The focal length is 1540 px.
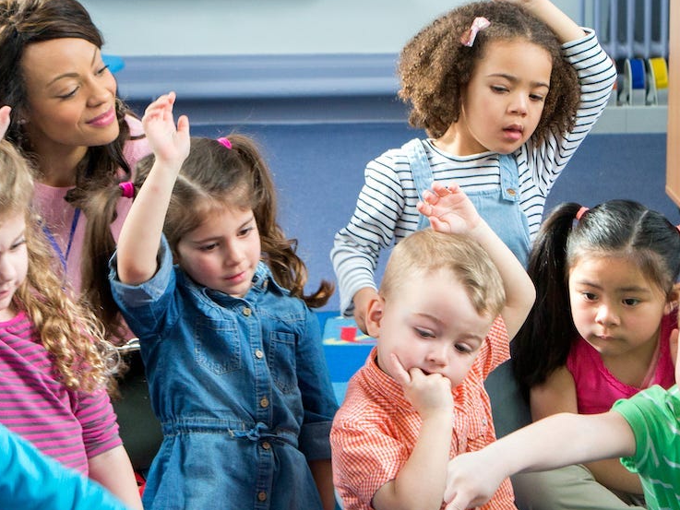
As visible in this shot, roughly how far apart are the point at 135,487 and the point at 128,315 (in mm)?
230

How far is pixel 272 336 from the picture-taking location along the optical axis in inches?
84.4

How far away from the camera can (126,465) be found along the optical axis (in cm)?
203

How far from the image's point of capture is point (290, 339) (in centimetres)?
216

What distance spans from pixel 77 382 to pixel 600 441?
65 cm

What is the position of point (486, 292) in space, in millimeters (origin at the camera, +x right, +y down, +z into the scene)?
(180, 46, 1896)

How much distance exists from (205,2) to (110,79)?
3.61 metres

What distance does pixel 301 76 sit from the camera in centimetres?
587

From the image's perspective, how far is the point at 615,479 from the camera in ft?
7.59

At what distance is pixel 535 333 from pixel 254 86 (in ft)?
11.9

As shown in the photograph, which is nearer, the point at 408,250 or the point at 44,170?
the point at 408,250

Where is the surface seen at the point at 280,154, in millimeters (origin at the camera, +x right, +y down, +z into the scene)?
(-202, -338, 5187)

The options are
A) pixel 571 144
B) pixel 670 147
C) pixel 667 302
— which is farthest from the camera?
pixel 670 147

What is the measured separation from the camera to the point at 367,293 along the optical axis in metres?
2.22

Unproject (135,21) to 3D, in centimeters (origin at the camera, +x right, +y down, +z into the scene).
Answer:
(-79, -89, 590)

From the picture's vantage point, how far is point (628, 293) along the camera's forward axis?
2187 millimetres

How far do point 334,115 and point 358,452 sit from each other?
4014mm

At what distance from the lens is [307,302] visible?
2.26 meters

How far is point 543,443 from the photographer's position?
1.79 meters

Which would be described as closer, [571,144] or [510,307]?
[510,307]

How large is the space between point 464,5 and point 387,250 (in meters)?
0.75

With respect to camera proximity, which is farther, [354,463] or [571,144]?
[571,144]

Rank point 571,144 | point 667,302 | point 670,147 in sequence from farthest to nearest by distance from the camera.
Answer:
point 670,147 > point 571,144 > point 667,302
